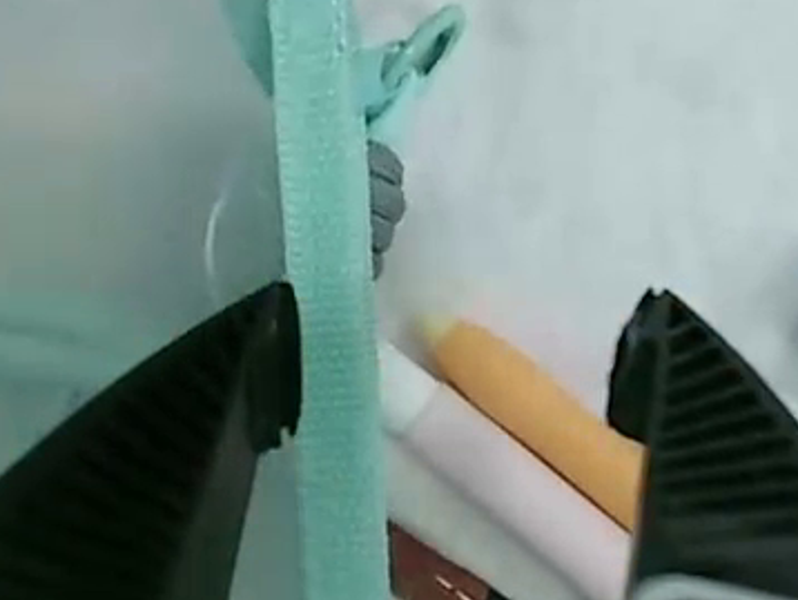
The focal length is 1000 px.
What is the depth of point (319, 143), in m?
0.14
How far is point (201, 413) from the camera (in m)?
0.11
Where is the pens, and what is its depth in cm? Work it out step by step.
Position in the image: (522, 407)
Opposite edges: (516, 440), (561, 385)
Apparent size = sqrt((561 - 516)**2 + (440 - 385)**2) = 71 px
Actual size ~ 1.2 cm
Distance from the camera = focal length * actual size / apparent size = 1000 * 1.2 / 71 = 16.9 cm
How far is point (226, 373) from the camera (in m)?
0.12
